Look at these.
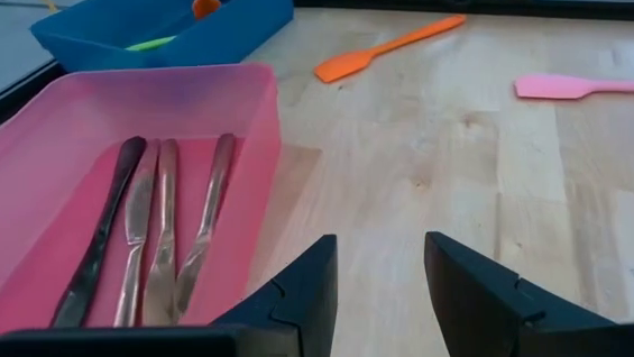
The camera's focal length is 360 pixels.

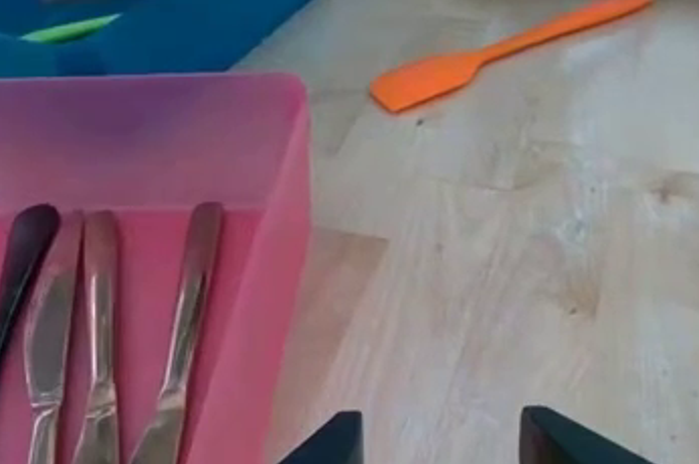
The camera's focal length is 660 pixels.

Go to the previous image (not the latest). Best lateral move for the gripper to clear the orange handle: left.
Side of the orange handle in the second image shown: right.
